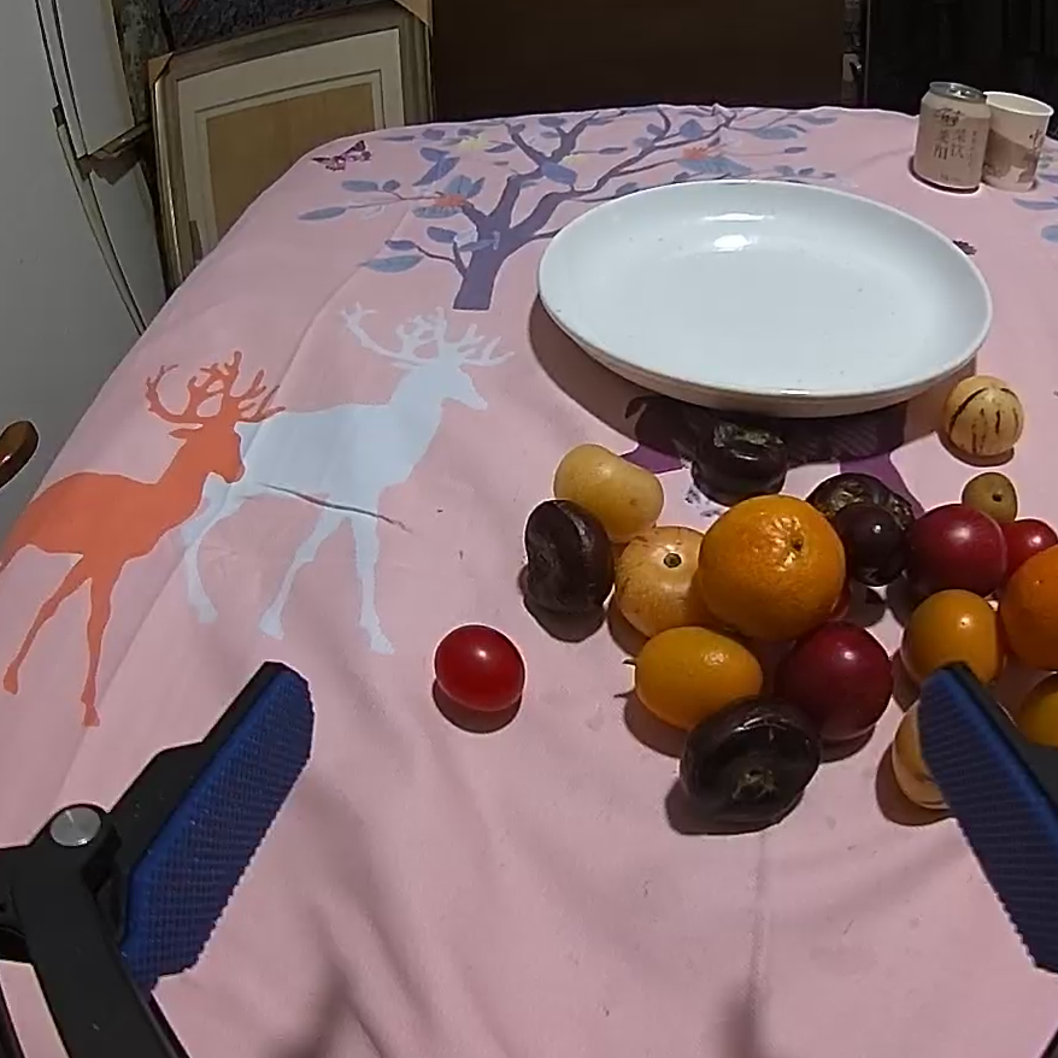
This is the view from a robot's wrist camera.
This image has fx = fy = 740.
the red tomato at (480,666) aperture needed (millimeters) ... 30
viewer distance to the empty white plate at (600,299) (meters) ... 0.421
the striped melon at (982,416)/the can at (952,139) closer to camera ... striped melon
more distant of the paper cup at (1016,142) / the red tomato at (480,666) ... paper cup
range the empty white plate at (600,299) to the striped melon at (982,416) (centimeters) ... 22.1
